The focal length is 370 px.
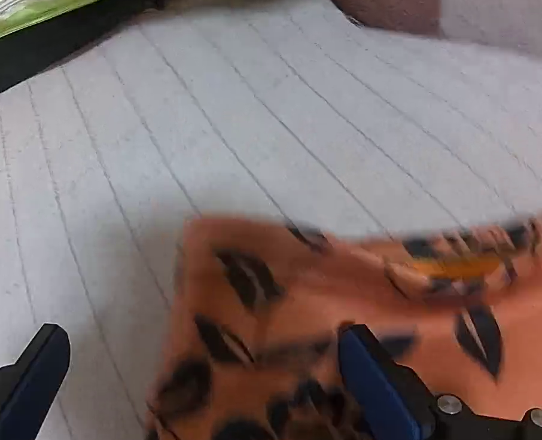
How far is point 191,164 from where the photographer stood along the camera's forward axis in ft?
0.653

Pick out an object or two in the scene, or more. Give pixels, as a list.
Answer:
- orange floral garment (442,356)

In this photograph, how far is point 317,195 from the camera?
0.183 meters

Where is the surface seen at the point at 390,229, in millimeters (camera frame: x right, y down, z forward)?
(57, 4, 169)

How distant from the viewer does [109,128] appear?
0.221 m

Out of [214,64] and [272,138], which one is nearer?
[272,138]

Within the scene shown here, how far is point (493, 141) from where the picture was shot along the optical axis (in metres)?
0.192

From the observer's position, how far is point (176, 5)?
0.298 meters

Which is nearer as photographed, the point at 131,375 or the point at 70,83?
the point at 131,375

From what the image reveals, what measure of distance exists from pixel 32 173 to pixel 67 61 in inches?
5.21

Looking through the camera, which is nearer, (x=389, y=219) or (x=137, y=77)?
(x=389, y=219)

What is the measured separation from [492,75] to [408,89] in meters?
0.081

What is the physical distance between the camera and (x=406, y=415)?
0.243 feet

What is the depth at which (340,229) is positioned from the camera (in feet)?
0.562

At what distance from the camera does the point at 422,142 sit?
19.5 centimetres

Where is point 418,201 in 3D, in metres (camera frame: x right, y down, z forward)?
(0.075, -0.009, 0.176)

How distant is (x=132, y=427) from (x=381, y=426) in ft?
0.332

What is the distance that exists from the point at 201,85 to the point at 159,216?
0.102 m
